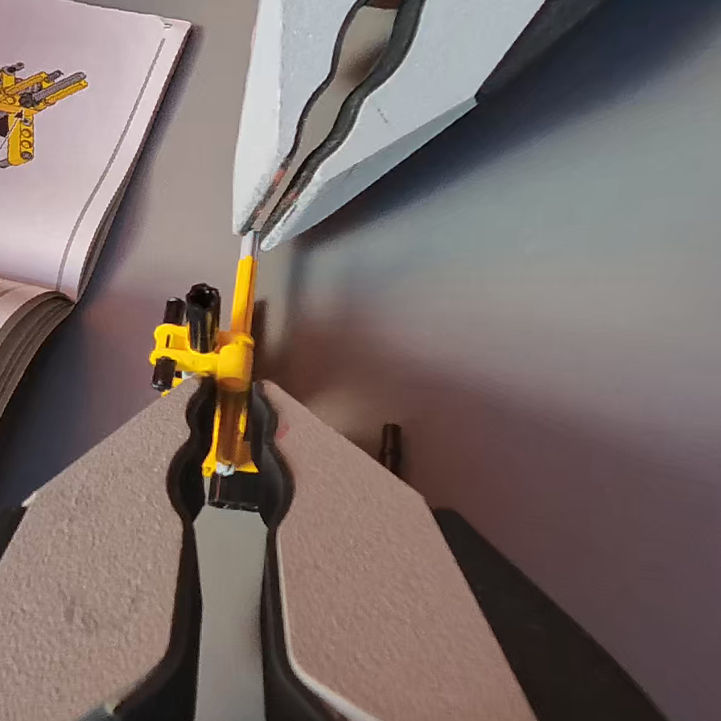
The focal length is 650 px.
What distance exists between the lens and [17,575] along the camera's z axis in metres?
0.073

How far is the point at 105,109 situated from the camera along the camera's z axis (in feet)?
0.696

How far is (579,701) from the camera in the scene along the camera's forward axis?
0.070m

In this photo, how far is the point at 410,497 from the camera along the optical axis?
99mm

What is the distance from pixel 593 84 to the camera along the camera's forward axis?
261 millimetres

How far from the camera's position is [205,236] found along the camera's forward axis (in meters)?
0.199

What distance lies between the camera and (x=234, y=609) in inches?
5.81

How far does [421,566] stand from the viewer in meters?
0.085
